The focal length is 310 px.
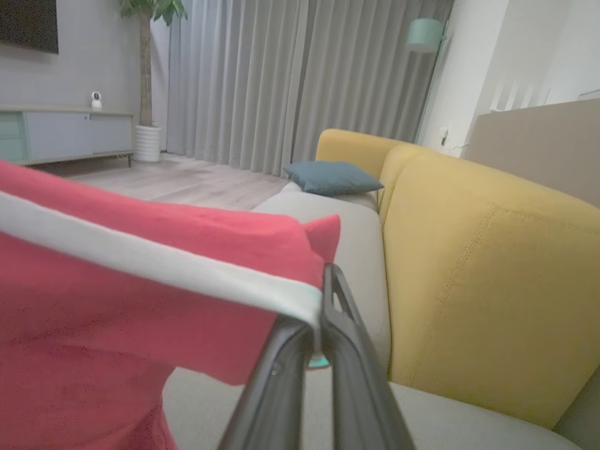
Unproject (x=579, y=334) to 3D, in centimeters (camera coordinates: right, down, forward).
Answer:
(43.5, 17.0, 43.5)

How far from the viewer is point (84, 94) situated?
9.146ft

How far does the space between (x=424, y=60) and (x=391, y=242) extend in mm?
3059

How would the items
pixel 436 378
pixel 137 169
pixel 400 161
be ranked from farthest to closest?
pixel 137 169 → pixel 400 161 → pixel 436 378

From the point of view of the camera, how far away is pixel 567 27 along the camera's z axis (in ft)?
4.50

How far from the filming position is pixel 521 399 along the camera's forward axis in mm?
487

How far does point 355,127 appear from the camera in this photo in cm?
362.9

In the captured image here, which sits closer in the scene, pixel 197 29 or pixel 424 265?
pixel 424 265

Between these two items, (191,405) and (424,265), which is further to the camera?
(424,265)

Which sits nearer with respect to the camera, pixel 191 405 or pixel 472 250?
pixel 191 405

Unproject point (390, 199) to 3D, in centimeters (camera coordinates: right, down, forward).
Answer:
(46.4, -12.8, 156.2)

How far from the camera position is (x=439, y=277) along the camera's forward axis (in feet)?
1.66

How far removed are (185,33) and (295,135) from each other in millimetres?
1669

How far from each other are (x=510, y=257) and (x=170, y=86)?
4280 millimetres

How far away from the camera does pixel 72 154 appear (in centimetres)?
244.0

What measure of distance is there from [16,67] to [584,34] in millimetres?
3317

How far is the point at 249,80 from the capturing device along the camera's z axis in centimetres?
368.3

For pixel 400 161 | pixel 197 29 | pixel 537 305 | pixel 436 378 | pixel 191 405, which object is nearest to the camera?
pixel 191 405

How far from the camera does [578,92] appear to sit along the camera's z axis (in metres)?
1.17

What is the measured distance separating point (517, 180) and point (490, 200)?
192 millimetres

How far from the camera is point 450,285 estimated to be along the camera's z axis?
19.08 inches

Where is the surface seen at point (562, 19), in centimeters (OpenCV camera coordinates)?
(122.9, -96.7, 139.2)

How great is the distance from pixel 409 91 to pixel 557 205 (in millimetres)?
3386
